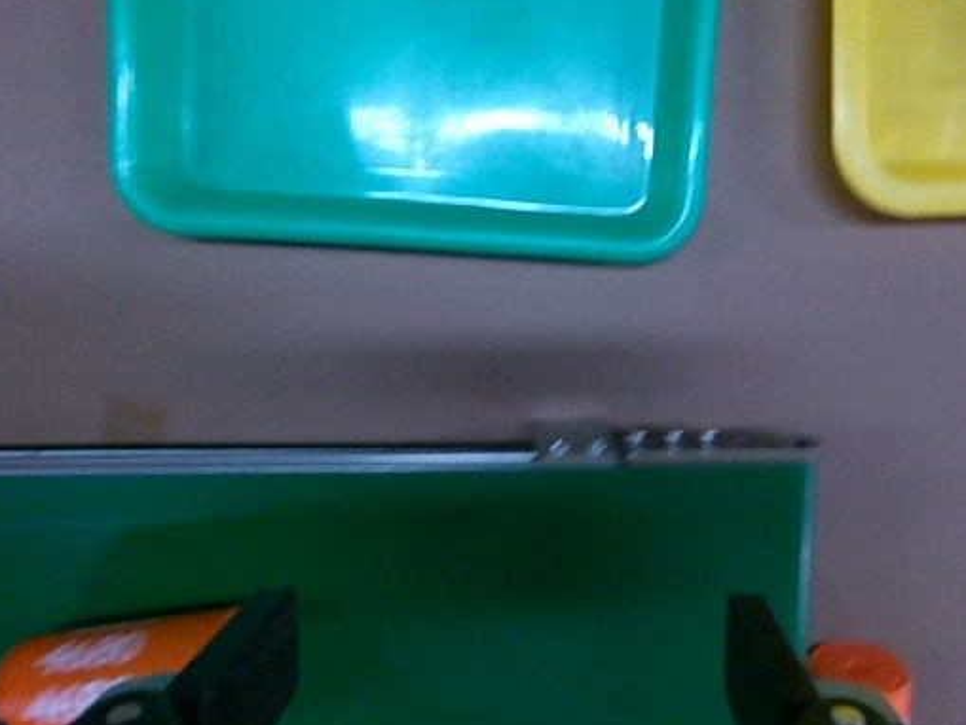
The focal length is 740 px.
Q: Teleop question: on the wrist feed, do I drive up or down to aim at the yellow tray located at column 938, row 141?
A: Up.
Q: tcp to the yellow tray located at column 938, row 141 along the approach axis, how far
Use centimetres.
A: Roughly 19.0 centimetres.
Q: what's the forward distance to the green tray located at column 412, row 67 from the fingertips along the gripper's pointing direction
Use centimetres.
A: Roughly 18.5 centimetres.
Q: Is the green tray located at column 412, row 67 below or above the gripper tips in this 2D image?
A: Above.
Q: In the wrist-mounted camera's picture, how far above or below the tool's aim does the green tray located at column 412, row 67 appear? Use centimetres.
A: Up: 16.4 centimetres.
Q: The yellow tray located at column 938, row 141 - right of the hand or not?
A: Yes.
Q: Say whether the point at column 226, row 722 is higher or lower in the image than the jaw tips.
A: Lower.
